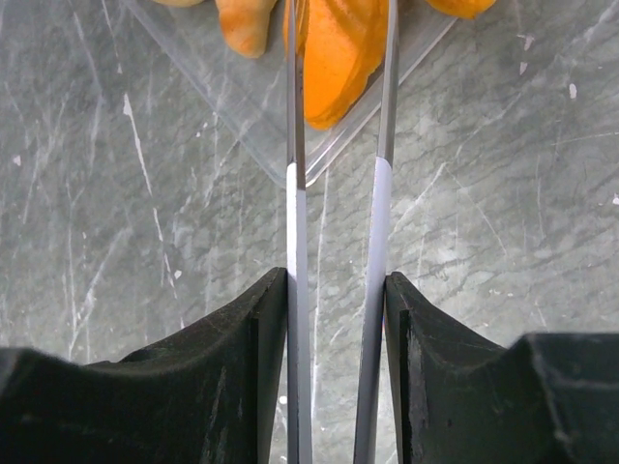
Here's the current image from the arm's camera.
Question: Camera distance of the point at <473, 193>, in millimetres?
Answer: It's about 253 mm away.

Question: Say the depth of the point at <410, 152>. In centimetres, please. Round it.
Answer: 27 cm from the camera.

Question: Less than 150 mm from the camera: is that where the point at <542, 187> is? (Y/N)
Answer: N.

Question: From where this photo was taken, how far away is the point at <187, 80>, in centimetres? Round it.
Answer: Looks like 37 cm.

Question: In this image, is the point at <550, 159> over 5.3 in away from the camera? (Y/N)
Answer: Y.

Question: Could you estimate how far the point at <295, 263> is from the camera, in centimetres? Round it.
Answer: Estimated at 14 cm.

